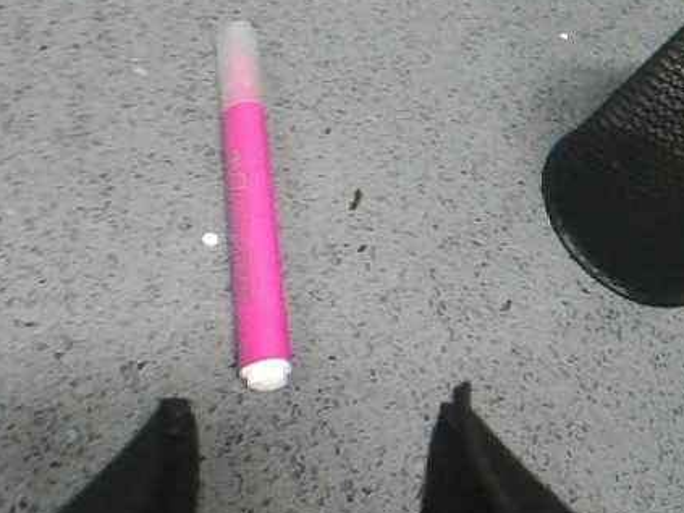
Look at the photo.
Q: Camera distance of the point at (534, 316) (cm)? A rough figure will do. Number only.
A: 29
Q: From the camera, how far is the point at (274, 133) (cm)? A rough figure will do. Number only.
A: 29
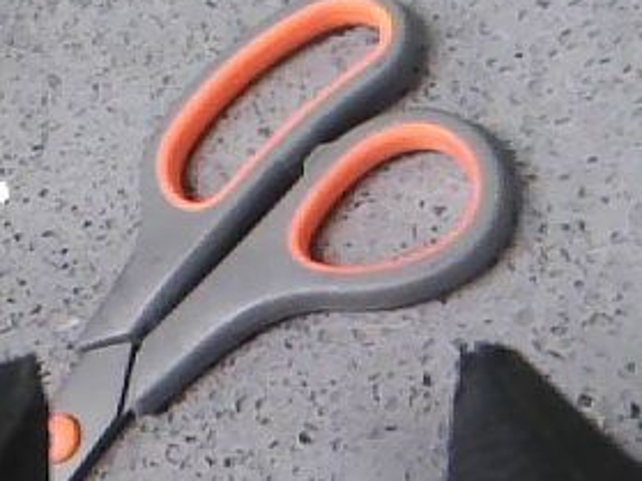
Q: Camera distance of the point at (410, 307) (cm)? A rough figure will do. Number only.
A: 24
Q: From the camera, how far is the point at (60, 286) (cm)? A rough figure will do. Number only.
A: 26
